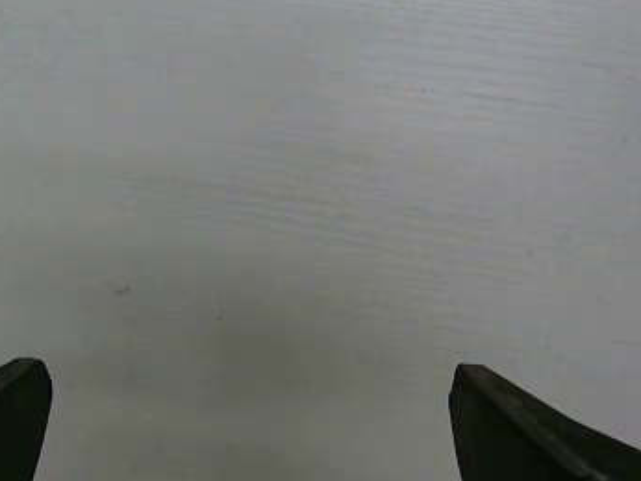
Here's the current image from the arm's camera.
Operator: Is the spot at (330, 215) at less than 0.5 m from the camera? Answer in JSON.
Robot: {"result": true}
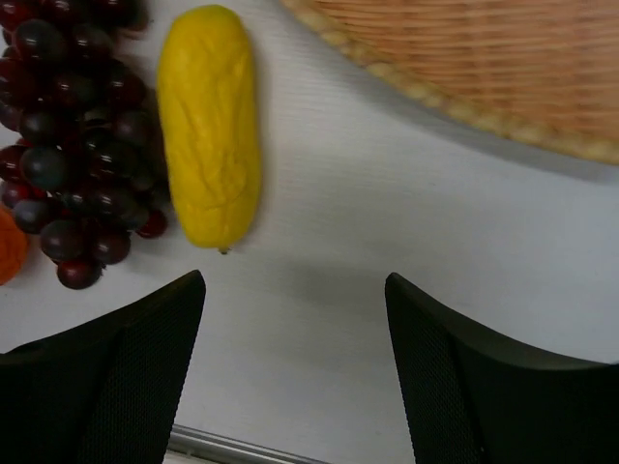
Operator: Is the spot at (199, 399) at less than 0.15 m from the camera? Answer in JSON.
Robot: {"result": false}
